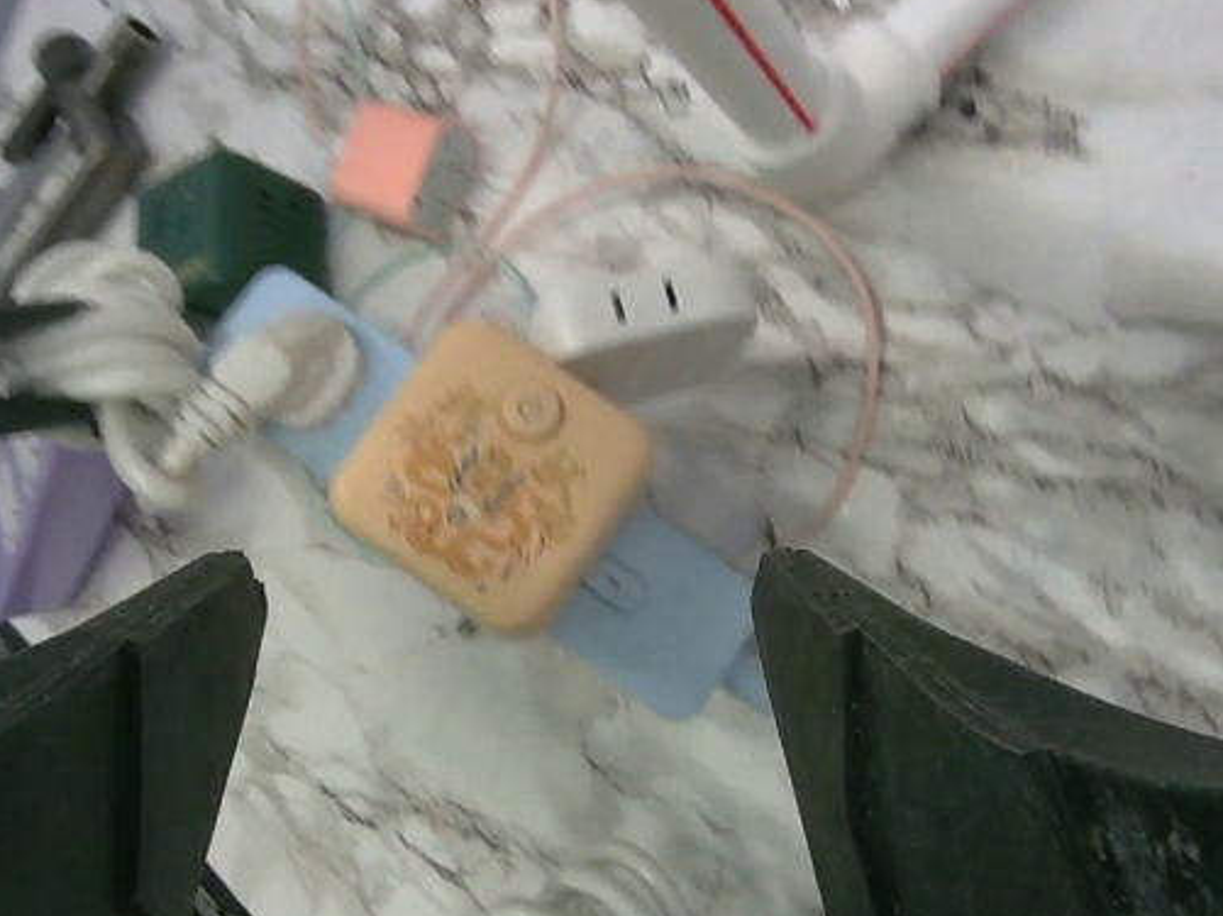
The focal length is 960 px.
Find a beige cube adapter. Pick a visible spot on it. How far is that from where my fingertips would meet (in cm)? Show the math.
Where the fingertips would meet: pixel (506, 572), depth ≈ 14.9 cm
Beige cube adapter: pixel (499, 475), depth ≈ 20.6 cm
Forward = object depth − fingertip depth = 20.6 − 14.9 = 5.7 cm
Right of the fingertips ≈ -0.4 cm
Down from the fingertips ≈ -1.3 cm
Total distance = √(forward² + right² + down²) = √(5.7² + (-0.4)² + (-1.3)²) = 5.9 cm
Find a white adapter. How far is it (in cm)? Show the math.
Pixel: (645, 335)
Opposite edges: (539, 347), (754, 316)
Span in the image = √((754 − 539)² + (347 − 316)²) = 217 px
Real span ≈ 5.0 cm
Distance = focal length × real span ÷ span in the image = 960 × 5.0 ÷ 217 = 22.1 cm
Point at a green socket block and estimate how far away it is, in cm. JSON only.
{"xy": [228, 218], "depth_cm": 34.6}
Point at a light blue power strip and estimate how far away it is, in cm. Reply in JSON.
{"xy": [655, 616], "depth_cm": 25.5}
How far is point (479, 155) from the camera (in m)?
0.362
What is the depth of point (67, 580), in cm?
42.8
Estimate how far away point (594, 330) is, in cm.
21.7
